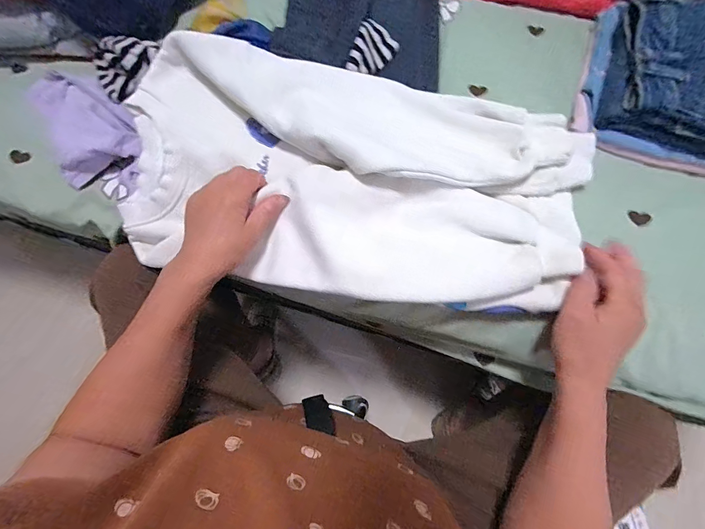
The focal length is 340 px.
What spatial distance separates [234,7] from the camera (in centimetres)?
47.2

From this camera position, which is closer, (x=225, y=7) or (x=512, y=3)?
(x=225, y=7)

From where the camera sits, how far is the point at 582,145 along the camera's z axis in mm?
409

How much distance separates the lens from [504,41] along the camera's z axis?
0.516 metres

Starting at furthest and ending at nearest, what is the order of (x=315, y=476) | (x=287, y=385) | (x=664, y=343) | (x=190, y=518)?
1. (x=287, y=385)
2. (x=664, y=343)
3. (x=315, y=476)
4. (x=190, y=518)

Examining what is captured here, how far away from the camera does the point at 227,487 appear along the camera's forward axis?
0.830 ft

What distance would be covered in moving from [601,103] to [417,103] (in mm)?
252

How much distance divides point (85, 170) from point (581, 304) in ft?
1.961

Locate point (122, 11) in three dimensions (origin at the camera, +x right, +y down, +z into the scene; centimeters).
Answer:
(-38.4, -42.2, 57.1)

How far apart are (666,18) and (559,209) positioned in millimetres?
261

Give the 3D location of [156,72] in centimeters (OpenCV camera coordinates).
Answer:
(-23.6, -23.1, 41.2)

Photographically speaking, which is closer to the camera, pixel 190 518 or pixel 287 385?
pixel 190 518

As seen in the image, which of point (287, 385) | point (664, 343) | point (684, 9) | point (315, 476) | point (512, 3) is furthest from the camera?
point (287, 385)

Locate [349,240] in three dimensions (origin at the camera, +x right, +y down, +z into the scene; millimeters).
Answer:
(-4, -27, 380)

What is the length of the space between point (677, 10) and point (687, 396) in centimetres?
45.0

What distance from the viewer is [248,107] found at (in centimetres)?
40.2

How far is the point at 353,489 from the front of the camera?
0.277m

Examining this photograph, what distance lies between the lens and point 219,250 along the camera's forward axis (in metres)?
0.355

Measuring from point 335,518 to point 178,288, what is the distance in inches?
9.77

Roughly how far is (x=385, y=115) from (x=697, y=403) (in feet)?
1.538

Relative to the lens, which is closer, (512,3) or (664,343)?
(664,343)

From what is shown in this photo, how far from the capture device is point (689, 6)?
1.350 feet

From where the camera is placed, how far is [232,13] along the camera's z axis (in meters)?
0.466
